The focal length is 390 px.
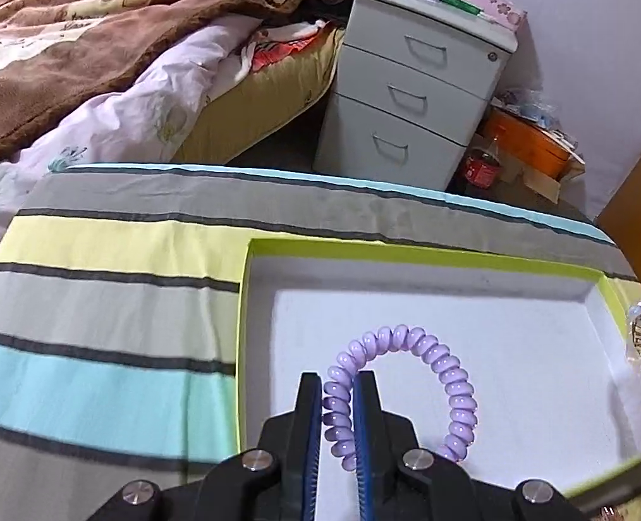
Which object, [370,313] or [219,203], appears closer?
[370,313]

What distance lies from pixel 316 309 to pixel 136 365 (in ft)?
0.338

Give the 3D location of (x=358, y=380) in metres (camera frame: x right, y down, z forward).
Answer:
(0.011, 0.037, 0.114)

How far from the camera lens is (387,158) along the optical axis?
1026mm

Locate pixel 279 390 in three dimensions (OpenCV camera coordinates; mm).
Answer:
(-21, 63, 182)

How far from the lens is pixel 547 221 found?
344mm

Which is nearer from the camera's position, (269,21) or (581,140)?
(269,21)

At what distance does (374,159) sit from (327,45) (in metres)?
0.341

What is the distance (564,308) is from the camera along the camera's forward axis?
26.4 cm

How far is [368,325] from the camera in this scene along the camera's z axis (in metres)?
0.217

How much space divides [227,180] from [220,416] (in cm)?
17.5

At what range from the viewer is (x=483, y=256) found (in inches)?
9.18

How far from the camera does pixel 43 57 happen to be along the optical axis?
0.524 m

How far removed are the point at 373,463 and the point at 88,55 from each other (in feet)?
2.498

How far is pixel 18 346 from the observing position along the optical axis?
0.163 m

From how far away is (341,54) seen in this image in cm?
87.7

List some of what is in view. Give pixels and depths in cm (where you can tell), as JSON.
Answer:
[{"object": "striped cloth", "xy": [100, 354], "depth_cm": 17.4}, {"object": "green-rimmed tray", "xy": [423, 246]}, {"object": "purple spiral hair tie", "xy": [409, 343]}]

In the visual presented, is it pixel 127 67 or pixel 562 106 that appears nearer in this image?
pixel 127 67
